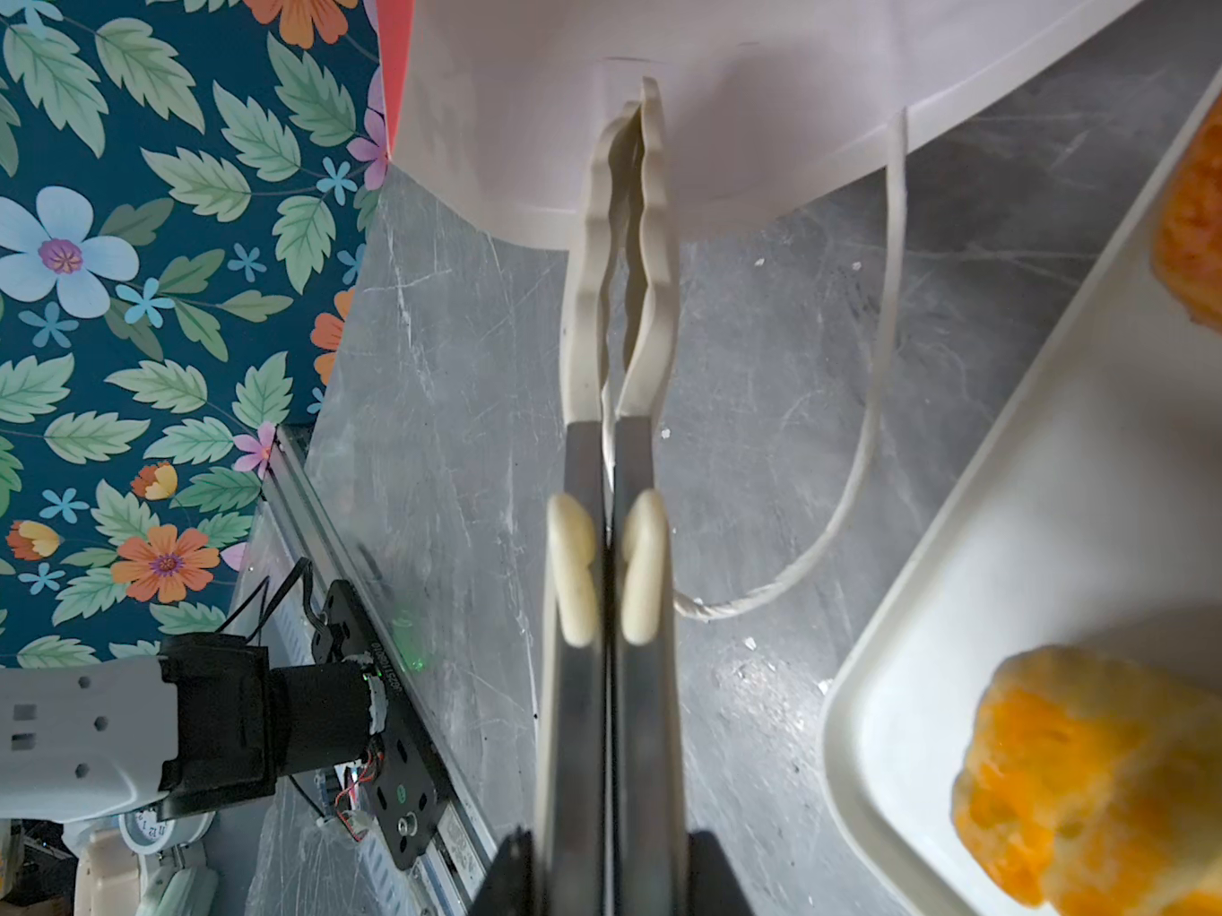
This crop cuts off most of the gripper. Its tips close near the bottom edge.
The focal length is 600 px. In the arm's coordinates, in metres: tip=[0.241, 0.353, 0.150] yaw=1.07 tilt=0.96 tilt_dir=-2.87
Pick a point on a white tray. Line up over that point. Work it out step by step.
White tray: at (1076, 543)
Going straight down, the gripper lands at: (899, 745)
Offset right in the picture ≈ 0.050 m
Offset up in the picture ≈ 0.055 m
Picture right, in the arm's axes = (cos(yaw), sin(yaw)) = (cos(1.07), sin(1.07)) = (0.480, 0.877)
Picture up, in the arm's axes = (-sin(yaw), cos(yaw)) = (-0.877, 0.480)
Move = offset right × picture right + offset up × picture up = 0.050 × (0.480, 0.877) + 0.055 × (-0.877, 0.480) = (-0.024, 0.070) m
New position = tip + move = (0.241, 0.353) + (-0.024, 0.070) = (0.217, 0.423) m
Length of the move = √((-0.024)² + 0.070²) = 0.074 m
Already lined up (within 0.02 m)? 0.074 ≥ 0.02, so no
